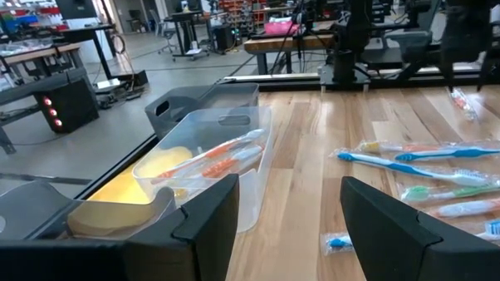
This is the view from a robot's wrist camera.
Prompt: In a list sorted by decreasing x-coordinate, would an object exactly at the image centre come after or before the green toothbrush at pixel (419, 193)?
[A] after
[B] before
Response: [A]

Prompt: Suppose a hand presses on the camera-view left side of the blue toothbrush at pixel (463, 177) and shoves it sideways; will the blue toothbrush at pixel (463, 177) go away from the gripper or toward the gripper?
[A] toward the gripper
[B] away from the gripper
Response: [B]

